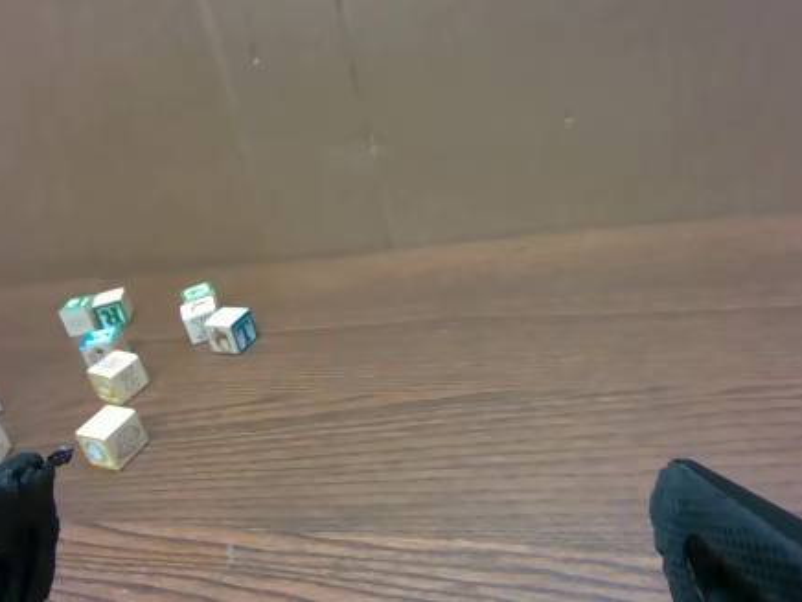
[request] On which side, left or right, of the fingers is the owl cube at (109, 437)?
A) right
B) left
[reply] B) left
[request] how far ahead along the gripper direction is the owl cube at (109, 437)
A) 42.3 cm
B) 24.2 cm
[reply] B) 24.2 cm
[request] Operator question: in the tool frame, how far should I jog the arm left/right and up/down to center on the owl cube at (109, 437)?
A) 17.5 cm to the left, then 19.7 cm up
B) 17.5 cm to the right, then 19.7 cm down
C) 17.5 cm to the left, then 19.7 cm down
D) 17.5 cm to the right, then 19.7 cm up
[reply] C) 17.5 cm to the left, then 19.7 cm down
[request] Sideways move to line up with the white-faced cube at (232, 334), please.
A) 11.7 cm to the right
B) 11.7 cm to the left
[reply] B) 11.7 cm to the left
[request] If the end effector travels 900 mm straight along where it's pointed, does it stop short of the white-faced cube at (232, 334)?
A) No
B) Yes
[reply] A) No
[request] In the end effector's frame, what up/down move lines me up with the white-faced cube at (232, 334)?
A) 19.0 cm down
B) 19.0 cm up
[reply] A) 19.0 cm down
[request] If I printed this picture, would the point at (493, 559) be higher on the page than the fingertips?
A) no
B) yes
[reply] A) no
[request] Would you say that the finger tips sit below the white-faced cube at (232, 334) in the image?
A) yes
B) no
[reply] A) yes
